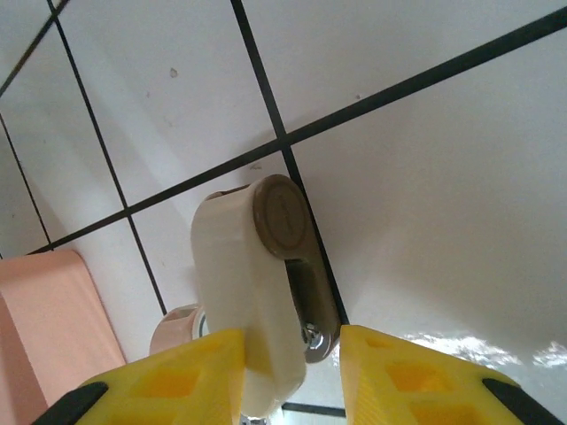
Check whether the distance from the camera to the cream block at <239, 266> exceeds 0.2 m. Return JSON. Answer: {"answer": false}
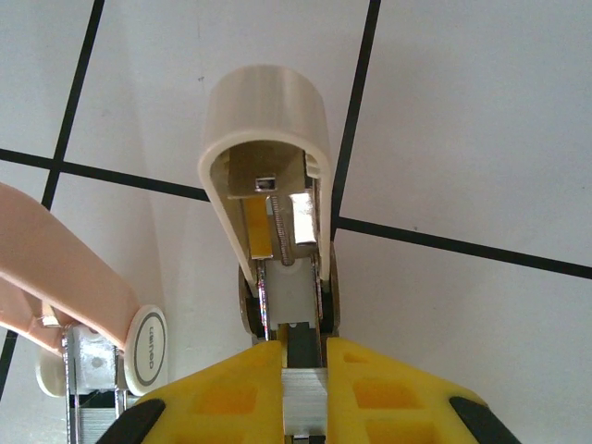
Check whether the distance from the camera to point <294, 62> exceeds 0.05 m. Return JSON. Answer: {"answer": true}
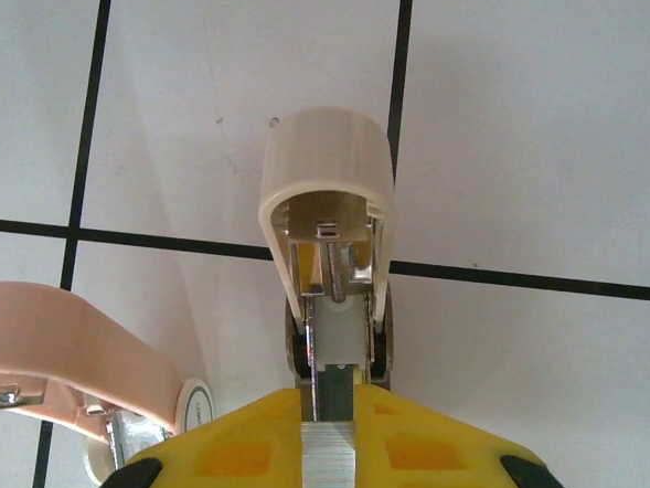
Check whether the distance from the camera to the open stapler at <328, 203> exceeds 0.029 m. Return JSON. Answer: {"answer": true}
